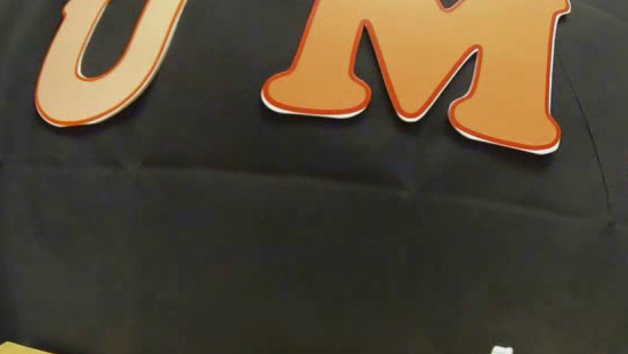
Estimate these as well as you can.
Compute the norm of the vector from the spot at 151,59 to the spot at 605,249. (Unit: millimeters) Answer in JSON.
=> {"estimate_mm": 737}
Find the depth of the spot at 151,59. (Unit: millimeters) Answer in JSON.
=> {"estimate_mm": 420}
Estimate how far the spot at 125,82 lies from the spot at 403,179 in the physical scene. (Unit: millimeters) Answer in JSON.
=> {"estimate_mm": 389}
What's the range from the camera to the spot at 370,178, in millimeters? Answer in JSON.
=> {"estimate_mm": 428}
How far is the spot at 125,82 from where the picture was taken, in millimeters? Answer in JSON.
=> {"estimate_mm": 420}
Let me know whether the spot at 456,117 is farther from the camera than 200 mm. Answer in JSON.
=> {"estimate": true}
